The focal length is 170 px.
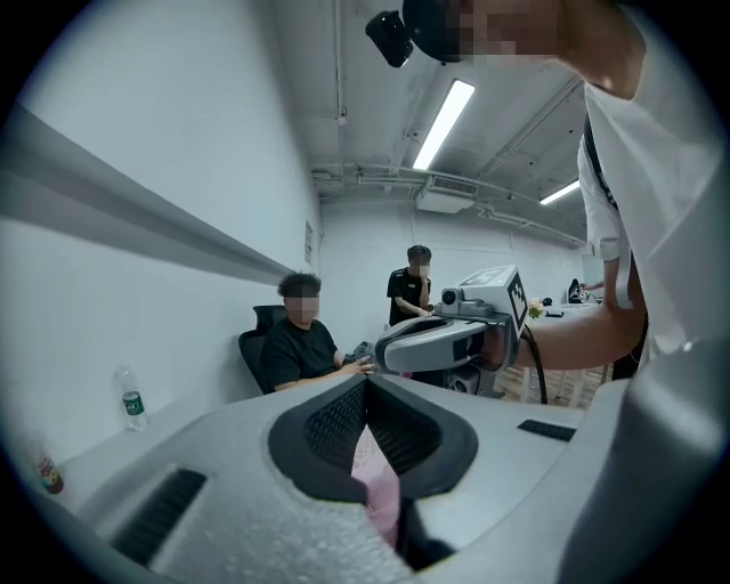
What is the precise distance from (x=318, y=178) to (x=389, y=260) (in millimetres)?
1741

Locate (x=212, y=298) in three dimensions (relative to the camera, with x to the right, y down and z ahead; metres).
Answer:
(-0.808, 0.046, 0.714)

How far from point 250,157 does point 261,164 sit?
148 millimetres

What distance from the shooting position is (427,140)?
4.622ft

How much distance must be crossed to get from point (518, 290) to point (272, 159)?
60.74 inches

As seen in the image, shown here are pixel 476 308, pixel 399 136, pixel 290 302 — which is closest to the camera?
pixel 476 308

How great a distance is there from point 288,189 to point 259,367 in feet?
4.819

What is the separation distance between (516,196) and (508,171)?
471 mm

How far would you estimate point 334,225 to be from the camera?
2.881 m

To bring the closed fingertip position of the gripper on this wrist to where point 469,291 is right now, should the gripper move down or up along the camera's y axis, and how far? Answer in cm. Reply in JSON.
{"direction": "up", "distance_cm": 5.1}

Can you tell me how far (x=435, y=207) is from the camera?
280.3cm

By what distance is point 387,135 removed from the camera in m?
1.759

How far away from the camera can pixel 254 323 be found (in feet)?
3.666

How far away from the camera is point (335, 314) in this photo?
2796 millimetres

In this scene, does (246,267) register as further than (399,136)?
No

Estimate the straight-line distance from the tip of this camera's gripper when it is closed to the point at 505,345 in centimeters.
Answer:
12.8

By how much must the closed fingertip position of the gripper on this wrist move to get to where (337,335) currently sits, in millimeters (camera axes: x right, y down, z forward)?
(-517, 722, 2664)

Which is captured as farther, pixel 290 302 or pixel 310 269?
pixel 310 269

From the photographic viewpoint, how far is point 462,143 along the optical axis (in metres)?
1.755

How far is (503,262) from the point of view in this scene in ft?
10.258

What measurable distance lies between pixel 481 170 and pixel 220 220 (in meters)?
3.473

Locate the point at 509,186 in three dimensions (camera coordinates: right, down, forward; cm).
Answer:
(278.5, -203.2, 249.0)

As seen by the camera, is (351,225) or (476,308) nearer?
(476,308)

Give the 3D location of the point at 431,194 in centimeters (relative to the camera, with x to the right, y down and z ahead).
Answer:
(102.6, -152.7, 244.7)

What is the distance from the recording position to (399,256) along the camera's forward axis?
2.943 meters

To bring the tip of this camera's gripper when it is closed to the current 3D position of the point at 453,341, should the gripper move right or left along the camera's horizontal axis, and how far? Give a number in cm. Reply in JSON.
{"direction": "right", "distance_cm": 6.3}

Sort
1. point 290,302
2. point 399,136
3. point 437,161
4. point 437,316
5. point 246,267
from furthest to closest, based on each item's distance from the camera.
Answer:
point 437,161 > point 399,136 > point 246,267 > point 290,302 > point 437,316
